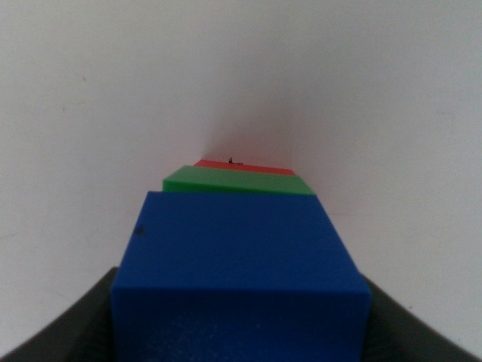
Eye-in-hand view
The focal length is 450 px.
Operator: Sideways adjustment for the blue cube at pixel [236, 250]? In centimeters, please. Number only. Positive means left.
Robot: -0.1
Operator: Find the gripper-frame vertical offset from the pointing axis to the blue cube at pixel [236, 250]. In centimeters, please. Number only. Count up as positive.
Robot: 1.3
